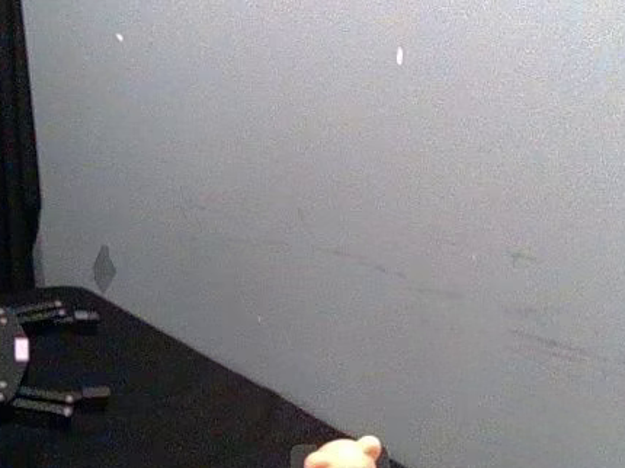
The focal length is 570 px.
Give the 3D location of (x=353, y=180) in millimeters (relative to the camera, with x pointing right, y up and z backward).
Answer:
(38, 48, -532)

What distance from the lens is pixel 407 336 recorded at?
1.678ft

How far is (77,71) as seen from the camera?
833 mm

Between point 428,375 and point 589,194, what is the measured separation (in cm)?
20.6

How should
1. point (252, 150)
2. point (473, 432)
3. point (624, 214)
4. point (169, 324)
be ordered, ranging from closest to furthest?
point (624, 214) → point (473, 432) → point (252, 150) → point (169, 324)

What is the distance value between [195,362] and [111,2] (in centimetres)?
47.3

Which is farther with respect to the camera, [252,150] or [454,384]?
[252,150]

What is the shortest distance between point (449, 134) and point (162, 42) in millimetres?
399

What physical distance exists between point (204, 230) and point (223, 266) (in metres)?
0.051

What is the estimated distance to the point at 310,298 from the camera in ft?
1.917

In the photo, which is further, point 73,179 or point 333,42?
point 73,179

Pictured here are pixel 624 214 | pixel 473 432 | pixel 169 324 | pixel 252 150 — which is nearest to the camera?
pixel 624 214

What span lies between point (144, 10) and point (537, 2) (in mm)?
481

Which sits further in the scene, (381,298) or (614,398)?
(381,298)

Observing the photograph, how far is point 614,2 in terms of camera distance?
377 mm

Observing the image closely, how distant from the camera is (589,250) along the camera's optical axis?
40.2 centimetres

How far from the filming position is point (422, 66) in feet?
1.554

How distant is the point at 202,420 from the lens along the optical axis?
0.563 m

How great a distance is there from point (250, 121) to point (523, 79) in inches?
11.42

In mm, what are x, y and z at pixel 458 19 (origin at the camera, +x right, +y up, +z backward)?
(111, 163, -449)

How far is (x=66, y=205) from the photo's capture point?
913 millimetres

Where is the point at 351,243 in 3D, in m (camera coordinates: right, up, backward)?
(0.036, -0.010, -0.542)

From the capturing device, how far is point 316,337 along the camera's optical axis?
0.586 meters
